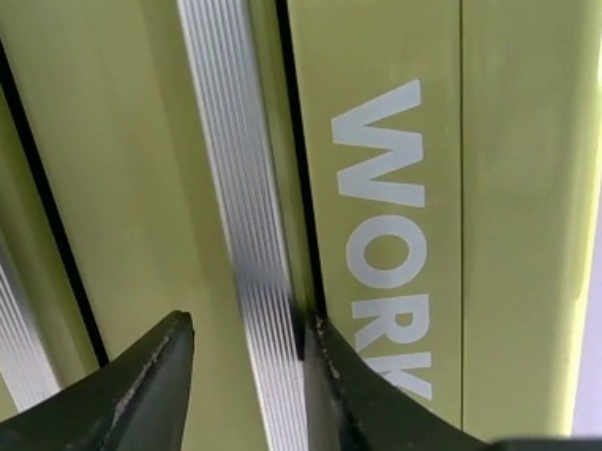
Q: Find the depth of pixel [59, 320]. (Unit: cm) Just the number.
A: 15
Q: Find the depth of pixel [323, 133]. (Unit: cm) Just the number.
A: 11
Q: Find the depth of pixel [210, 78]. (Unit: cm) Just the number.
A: 11
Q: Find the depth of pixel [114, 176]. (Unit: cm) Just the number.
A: 13
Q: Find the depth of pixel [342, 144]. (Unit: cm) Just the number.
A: 12
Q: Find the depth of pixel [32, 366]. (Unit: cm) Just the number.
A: 15
